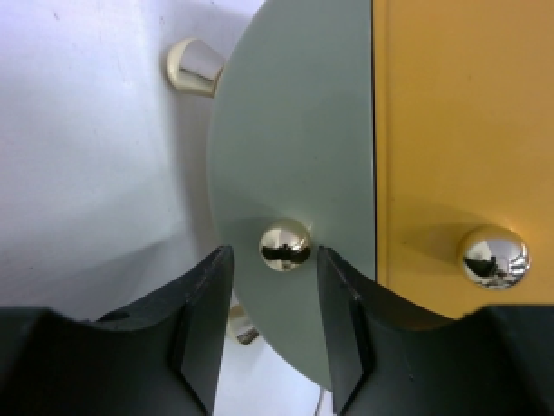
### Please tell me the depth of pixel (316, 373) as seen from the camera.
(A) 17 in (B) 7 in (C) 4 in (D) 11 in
(B) 7 in

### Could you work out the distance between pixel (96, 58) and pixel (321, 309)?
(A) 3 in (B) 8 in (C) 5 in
(C) 5 in

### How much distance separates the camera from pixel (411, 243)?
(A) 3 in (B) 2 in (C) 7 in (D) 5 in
(D) 5 in

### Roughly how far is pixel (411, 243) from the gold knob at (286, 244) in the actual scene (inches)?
2 in

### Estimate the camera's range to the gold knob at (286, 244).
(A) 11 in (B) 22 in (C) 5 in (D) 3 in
(C) 5 in

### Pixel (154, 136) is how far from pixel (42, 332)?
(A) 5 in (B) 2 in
(A) 5 in

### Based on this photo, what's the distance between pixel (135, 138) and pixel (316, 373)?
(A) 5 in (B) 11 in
(A) 5 in

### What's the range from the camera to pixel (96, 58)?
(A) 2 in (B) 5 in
(B) 5 in

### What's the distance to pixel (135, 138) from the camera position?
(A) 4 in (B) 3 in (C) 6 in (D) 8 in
(C) 6 in

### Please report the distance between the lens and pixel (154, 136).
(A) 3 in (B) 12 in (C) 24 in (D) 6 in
(D) 6 in

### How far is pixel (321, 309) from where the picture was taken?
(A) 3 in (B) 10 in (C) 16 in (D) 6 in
(D) 6 in

